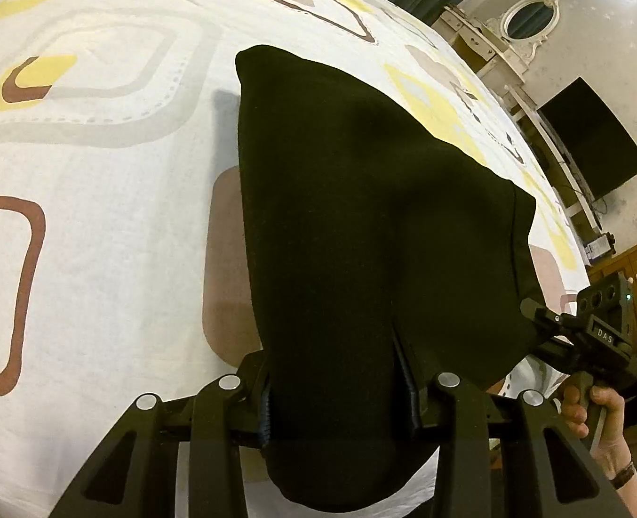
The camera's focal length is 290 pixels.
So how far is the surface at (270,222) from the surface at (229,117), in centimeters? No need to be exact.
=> Roughly 13 cm in a straight line.
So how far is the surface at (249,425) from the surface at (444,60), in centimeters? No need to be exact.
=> Roughly 104 cm in a straight line.
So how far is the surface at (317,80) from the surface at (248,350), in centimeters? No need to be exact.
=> Roughly 14 cm in a straight line.
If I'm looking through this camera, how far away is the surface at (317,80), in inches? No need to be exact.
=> 5 in from the camera.
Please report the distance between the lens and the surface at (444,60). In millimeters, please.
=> About 714 mm from the camera.
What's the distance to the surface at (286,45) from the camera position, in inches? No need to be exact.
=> Depth: 10 in.
